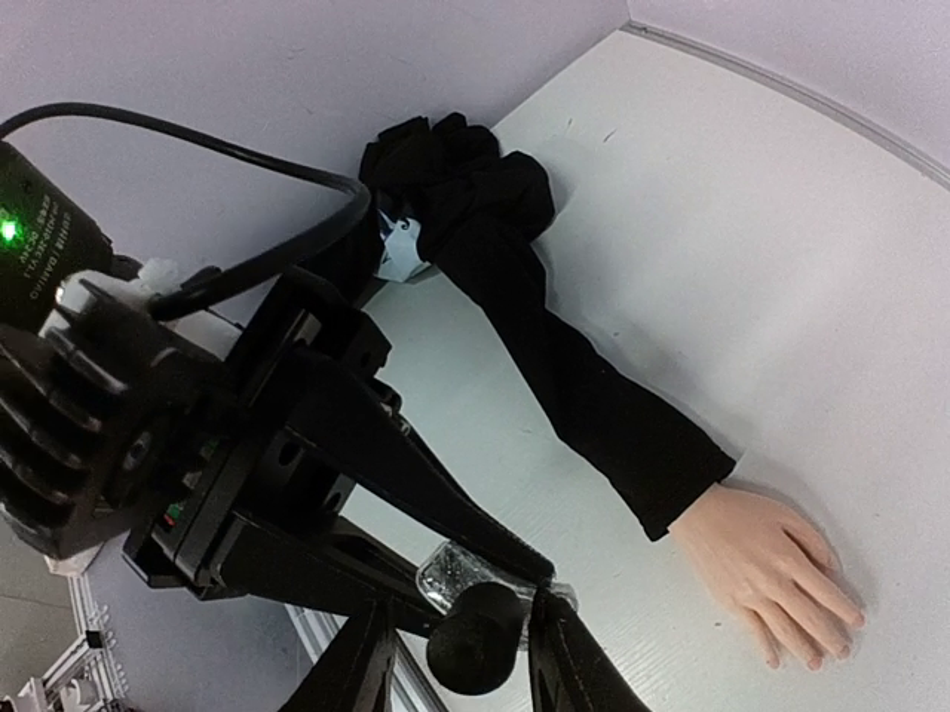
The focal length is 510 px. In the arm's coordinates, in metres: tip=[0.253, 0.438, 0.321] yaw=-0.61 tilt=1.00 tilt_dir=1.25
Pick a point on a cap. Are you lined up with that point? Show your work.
Cap: pixel (478, 660)
Going straight down, the gripper lands at: (475, 612)
Offset right in the image ≈ 0.007 m
Offset up in the image ≈ -0.008 m
Image right, in the arm's axes = (cos(yaw), sin(yaw)) = (cos(-0.61), sin(-0.61)) = (0.820, -0.573)
Image up, in the arm's axes = (-sin(yaw), cos(yaw)) = (0.573, 0.820)
Move = offset right · image right + offset up · image up = 0.007 · (0.820, -0.573) + (-0.008) · (0.573, 0.820) = (0.001, -0.011) m
Target = tip + move = (0.253, 0.438) + (0.001, -0.011) = (0.254, 0.427) m
Length of the move = √(0.001² + (-0.011)²) = 0.011 m
Lined up (within 0.02 m)? 0.011 < 0.02, so yes
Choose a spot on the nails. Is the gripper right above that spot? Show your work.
Nails: pixel (842, 648)
Going straight down, the gripper lands at: (475, 612)
Offset right in the image ≈ 0.155 m
Offset up in the image ≈ -0.070 m
Image right, in the arm's axes = (cos(yaw), sin(yaw)) = (cos(-0.61), sin(-0.61)) = (0.820, -0.573)
Image up, in the arm's axes = (-sin(yaw), cos(yaw)) = (0.573, 0.820)
Move = offset right · image right + offset up · image up = 0.155 · (0.820, -0.573) + (-0.070) · (0.573, 0.820) = (0.087, -0.146) m
Target = tip + move = (0.253, 0.438) + (0.087, -0.146) = (0.340, 0.292) m
Length of the move = √(0.087² + (-0.146)²) = 0.170 m
Lined up (within 0.02 m)? 0.170 ≥ 0.02, so no
